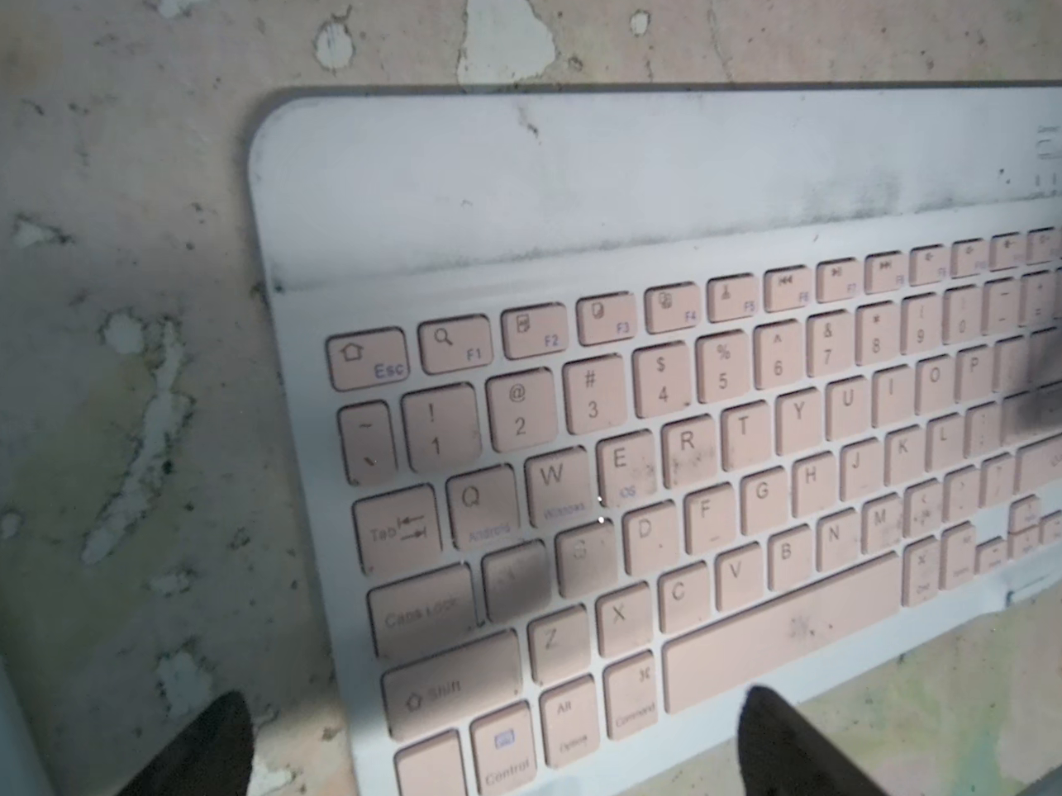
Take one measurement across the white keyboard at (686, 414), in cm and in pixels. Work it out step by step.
True span ≈ 15.2 cm
Endpoints: (682, 92), (692, 755)
Apparent span = √((692 − 682)² + (755 − 92)²) = 663 px
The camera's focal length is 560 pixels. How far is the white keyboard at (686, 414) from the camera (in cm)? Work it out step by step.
Depth = focal length × true span ÷ apparent span = 560 × 15.2 ÷ 663 = 12.8 cm
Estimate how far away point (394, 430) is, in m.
0.106
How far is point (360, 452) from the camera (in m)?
0.103
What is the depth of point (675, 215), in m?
0.120
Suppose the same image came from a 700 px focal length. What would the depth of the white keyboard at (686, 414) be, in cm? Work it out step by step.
Depth = focal length × true span ÷ apparent span = 700 × 15.2 ÷ 663 = 16.0 cm
